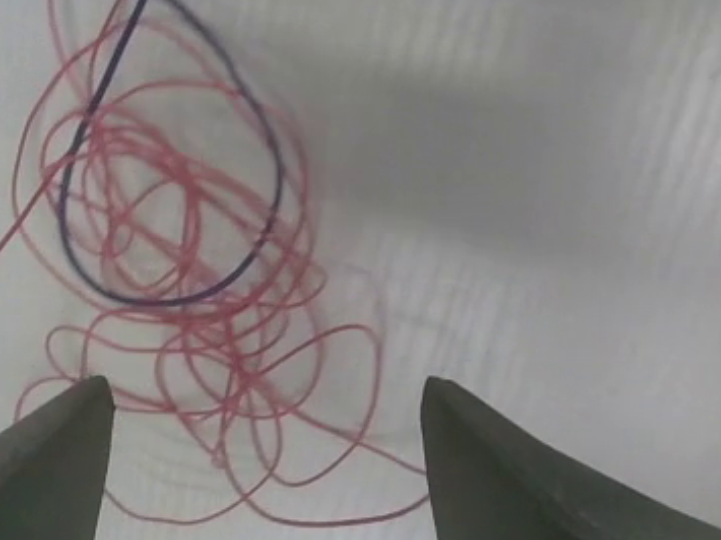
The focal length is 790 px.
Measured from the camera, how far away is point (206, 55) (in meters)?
0.22

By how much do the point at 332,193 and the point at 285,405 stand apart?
6.9 centimetres

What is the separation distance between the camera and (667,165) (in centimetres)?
20.9

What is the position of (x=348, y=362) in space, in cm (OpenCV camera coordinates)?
(-0.4, 2.7, 23.9)

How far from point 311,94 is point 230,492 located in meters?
0.13

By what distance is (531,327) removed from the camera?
226 millimetres

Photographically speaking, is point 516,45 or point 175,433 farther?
point 175,433

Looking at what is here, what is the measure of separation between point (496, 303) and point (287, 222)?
0.208ft

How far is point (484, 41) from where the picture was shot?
0.683 feet

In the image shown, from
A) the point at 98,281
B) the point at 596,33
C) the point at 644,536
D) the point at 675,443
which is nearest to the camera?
the point at 644,536

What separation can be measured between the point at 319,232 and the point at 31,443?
0.450ft

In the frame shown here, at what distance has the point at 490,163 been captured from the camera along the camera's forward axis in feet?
0.71

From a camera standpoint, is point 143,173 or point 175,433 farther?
point 175,433

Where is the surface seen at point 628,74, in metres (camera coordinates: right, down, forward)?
(0.066, -0.049, 0.205)

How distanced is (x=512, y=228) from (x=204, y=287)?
0.09 meters

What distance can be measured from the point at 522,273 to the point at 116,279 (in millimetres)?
124

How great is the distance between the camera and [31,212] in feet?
0.81

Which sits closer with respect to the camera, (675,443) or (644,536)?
(644,536)

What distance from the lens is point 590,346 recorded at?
8.83 inches

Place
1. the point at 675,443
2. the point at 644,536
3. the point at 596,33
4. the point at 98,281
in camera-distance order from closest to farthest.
1. the point at 644,536
2. the point at 596,33
3. the point at 675,443
4. the point at 98,281

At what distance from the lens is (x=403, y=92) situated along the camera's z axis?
215 millimetres

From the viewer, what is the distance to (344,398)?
24.3cm

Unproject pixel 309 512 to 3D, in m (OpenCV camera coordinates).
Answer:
(-0.016, 0.079, 0.257)
